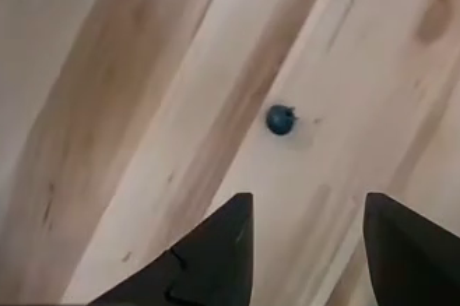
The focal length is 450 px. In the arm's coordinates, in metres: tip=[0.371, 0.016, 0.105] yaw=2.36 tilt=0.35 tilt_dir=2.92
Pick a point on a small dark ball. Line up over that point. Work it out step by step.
Small dark ball: at (280, 122)
Going straight down, the gripper lands at: (224, 139)
Gap right in the picture: about 0.025 m
Gap up in the picture: about 0.008 m
Picture right, in the arm's axes = (cos(yaw), sin(yaw)) = (cos(2.36), sin(2.36)) = (-0.710, 0.704)
Picture up, in the arm's axes = (-sin(yaw), cos(yaw)) = (-0.704, -0.710)
Move = gap right * picture right + gap up * picture up = 0.025 * (-0.710, 0.704) + 0.008 * (-0.704, -0.710) = (-0.023, 0.012) m
New position = tip + move = (0.371, 0.016) + (-0.023, 0.012) = (0.348, 0.028) m
Distance to move = sqrt((-0.023)^2 + 0.012^2) = 0.026 m
Lined up to begin with (within 0.02 m)? 0.026 >= 0.02, so no
